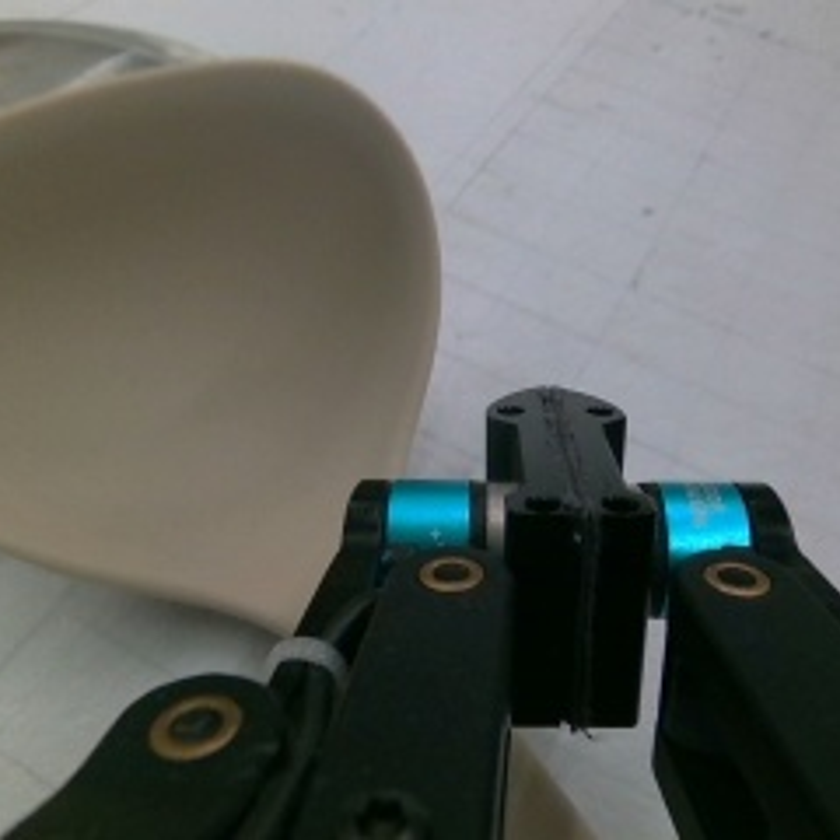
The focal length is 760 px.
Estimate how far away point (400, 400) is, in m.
0.112
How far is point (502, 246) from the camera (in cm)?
17.9
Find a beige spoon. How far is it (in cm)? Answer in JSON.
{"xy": [117, 288], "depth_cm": 11.2}
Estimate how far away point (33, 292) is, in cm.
10.5
